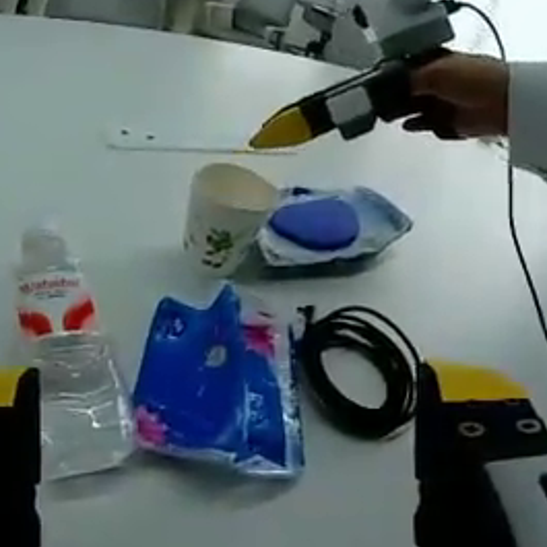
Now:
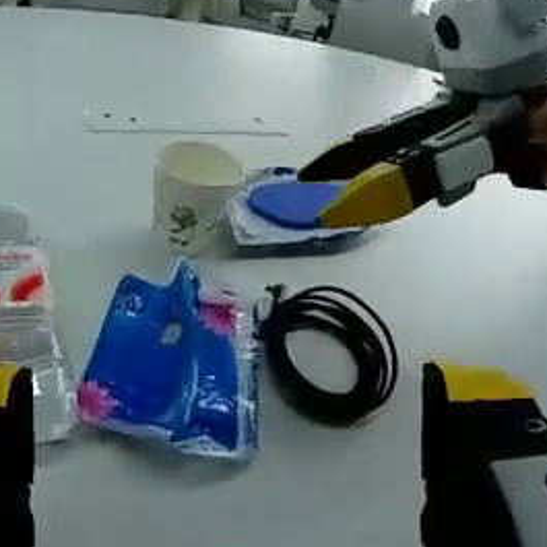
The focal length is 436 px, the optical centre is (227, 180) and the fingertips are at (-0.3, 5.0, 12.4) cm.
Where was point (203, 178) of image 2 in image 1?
[240, 202]
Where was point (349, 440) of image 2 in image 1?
[383, 454]
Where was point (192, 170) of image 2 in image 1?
[229, 193]
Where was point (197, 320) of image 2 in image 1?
[241, 343]
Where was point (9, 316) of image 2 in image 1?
[62, 346]
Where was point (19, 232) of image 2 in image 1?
[59, 256]
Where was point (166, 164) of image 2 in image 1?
[202, 187]
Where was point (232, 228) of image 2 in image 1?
[261, 249]
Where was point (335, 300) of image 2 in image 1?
[363, 319]
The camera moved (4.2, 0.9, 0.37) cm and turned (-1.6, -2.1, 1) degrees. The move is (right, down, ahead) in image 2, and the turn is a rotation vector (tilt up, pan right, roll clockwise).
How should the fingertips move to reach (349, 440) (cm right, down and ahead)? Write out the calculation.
Same point in image 1: (383, 454)
Lens distortion: too large to triangulate
Estimated depth ≈ 25.0 cm
Right of the camera ≈ 8.3 cm
Down from the camera ≈ 17.7 cm
From the fingertips = (right, down, depth) − fingertips = (8.3, 17.7, 25.0) − (-0.3, 5.0, 12.4) = (8.6, 12.7, 12.6) cm
Between the fingers? no
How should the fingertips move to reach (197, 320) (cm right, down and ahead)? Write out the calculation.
Same point in image 1: (241, 343)
Lens distortion: small
Without the rotation = (241, 343) rotated by (1.6, 2.1, -1) degrees = (260, 329)
Shift in x = 260 − 197 = 63 px
Pixels from centre = 260 − 227 = 33 px
Depth = (focal length × move right − pixels from centre × move ahead) / shift = (436 × 4.2 − 33 × 0.37) / 63 = (1831.2 − 12.21) / 63 = 1818.99 / 63 = 28.9 cm
Right of the camera ≈ -2.1 cm
Down from the camera ≈ 9.7 cm
From the fingertips = (right, down, depth) − fingertips = (-2.1, 9.7, 28.9) − (-0.3, 5.0, 12.4) = (-1.8, 4.7, 16.5) cm
Between the fingers? no
